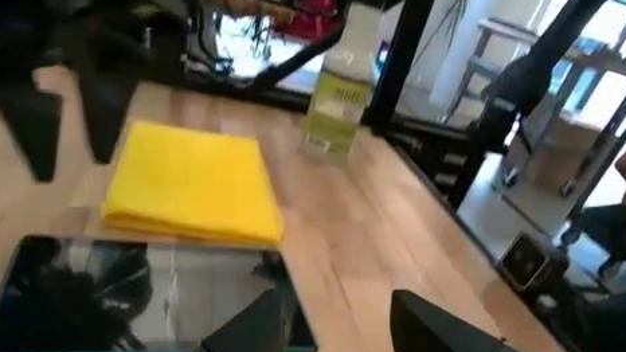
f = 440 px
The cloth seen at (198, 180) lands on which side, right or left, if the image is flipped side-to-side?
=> right
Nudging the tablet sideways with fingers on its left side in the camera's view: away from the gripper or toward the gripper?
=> toward the gripper
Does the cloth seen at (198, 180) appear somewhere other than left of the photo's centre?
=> no
